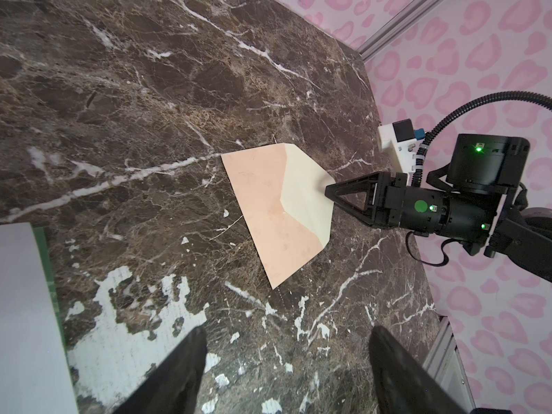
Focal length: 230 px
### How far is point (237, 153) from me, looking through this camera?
0.291m

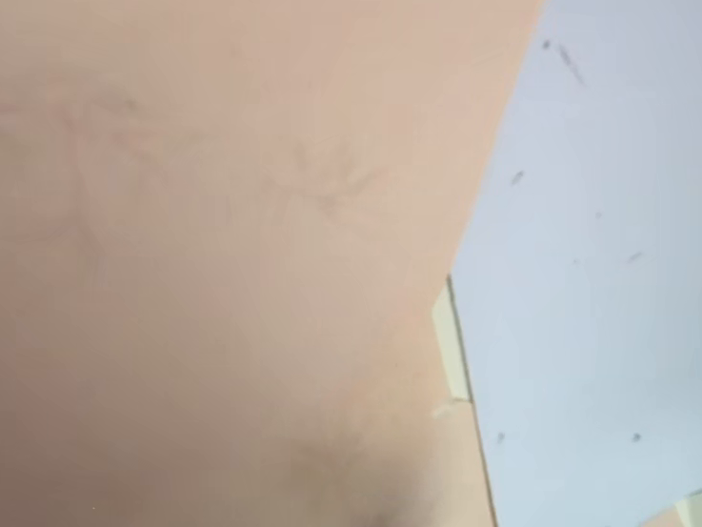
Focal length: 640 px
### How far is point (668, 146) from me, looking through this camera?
0.124m

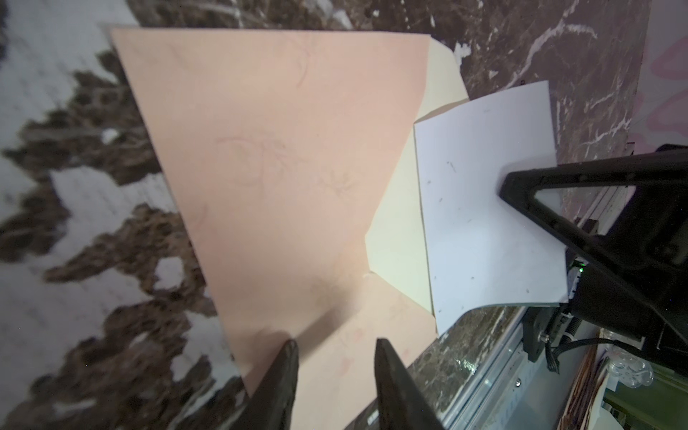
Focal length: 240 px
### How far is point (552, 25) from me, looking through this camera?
0.169m

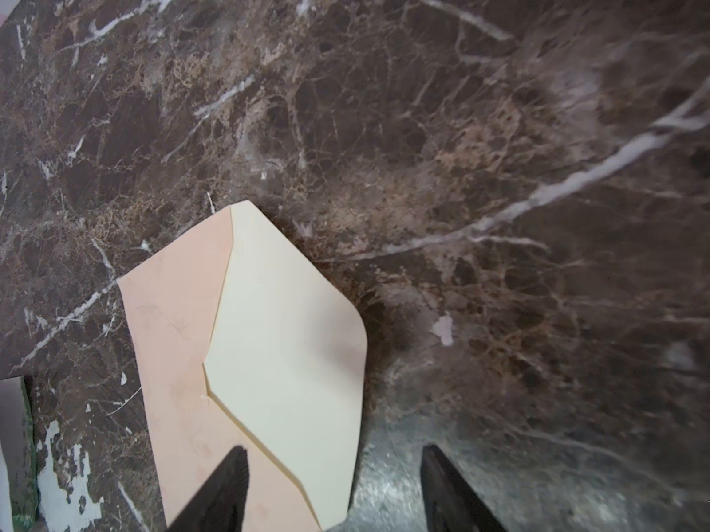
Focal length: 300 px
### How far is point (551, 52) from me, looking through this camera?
0.112m

